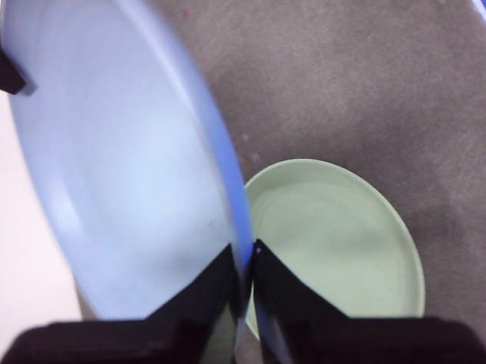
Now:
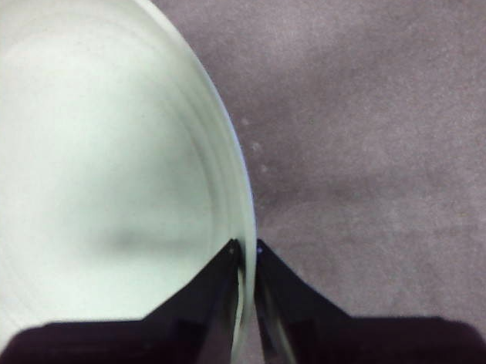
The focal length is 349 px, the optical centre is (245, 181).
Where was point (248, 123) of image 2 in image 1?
[247, 137]
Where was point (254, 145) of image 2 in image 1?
[254, 156]
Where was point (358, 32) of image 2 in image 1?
[330, 49]
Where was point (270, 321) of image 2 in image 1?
on the gripper
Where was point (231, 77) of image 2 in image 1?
[232, 100]
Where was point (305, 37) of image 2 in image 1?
[289, 59]
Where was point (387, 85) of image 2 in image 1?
[357, 88]
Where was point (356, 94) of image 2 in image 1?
[333, 100]
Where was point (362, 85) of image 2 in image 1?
[337, 91]
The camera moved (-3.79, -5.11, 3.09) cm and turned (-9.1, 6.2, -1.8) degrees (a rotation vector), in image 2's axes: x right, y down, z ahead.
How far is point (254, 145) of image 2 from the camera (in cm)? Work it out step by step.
In image 1: (254, 156)
Lens distortion: small
Without the rotation = (254, 156) rotated by (9.1, -6.2, 1.8) degrees = (218, 99)
Shift in y = 99 - 145 = -46 px
Pixels from centre = 99 - 181 = -82 px
Depth = (focal length × move down - pixels from centre × move ahead) / shift = (349 × (-5.11) - (-82) × 3.09) / (-46) = (-1783.39 - (-253.38)) / (-46) = -1530.01 / (-46) = 33.3 cm
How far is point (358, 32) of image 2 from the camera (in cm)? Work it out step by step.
In image 1: (330, 49)
Lens distortion: small
Without the rotation = (330, 49) rotated by (9.1, -6.2, 1.8) degrees = (301, -13)
Shift in x = 301 - 358 = -57 px
Pixels from centre = 301 - 245 = 56 px
Depth = (focal length × move right - pixels from centre × move ahead) / shift = (349 × (-3.79) - 56 × 3.09) / (-57) = (-1322.71 - 173.04) / (-57) = -1495.75 / (-57) = 26.2 cm
